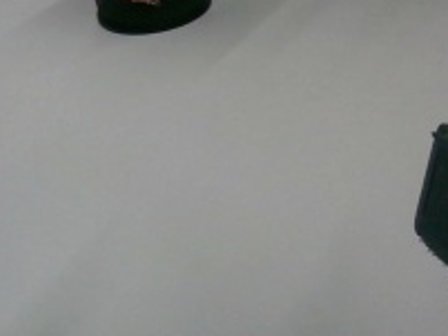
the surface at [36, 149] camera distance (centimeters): 23
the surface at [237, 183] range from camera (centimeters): 21
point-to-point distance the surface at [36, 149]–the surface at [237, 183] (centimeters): 10
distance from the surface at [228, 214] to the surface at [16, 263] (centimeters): 9
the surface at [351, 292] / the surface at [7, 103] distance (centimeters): 21
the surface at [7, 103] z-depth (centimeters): 27
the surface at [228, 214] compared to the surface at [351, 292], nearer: surface at [351, 292]
